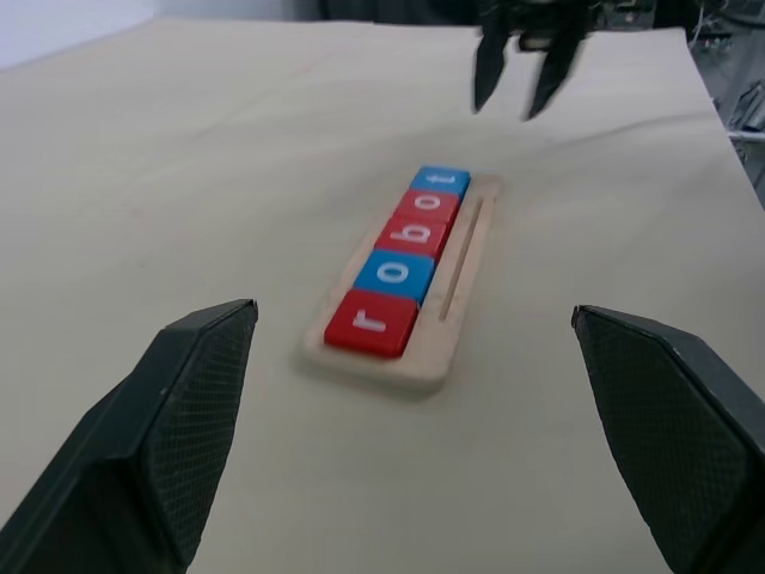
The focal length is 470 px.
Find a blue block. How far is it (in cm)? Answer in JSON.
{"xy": [397, 274], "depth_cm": 20.4}
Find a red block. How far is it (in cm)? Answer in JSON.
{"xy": [373, 323], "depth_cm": 18.0}
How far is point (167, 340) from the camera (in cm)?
7.3
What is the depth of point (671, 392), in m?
0.069
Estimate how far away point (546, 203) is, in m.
0.272
